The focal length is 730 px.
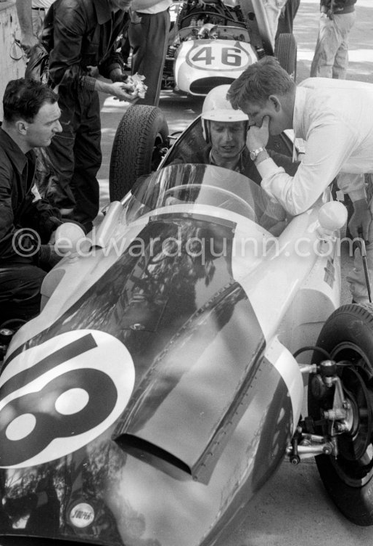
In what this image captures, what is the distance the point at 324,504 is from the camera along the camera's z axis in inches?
117

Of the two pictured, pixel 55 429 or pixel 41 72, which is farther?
pixel 41 72

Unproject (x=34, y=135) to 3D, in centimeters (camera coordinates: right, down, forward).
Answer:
(-84, -76, 405)

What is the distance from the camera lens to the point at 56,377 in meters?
2.60

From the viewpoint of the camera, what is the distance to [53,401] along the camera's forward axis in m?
2.50

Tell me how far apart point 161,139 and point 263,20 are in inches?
106

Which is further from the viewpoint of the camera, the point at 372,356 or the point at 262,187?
the point at 262,187

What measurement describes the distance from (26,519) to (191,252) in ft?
4.22

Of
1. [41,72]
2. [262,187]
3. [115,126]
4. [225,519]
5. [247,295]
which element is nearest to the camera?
[225,519]

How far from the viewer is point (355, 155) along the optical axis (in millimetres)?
3677

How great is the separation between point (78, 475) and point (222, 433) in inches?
18.7

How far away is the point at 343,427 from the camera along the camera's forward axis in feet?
8.90

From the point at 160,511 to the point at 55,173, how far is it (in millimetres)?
3343

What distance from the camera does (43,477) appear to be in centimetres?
228

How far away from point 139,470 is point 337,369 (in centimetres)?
102

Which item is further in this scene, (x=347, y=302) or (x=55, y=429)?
(x=347, y=302)

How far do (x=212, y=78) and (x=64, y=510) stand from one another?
21.6ft

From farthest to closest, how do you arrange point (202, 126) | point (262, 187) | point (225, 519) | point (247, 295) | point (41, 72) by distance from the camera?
point (41, 72)
point (202, 126)
point (262, 187)
point (247, 295)
point (225, 519)

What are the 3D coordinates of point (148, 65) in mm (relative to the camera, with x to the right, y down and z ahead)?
(-384, -2091, 7393)

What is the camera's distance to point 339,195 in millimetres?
5212

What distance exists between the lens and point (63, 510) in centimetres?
220

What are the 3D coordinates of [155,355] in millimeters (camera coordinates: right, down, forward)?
(-108, 289, 2578)

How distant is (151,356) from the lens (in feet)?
8.47
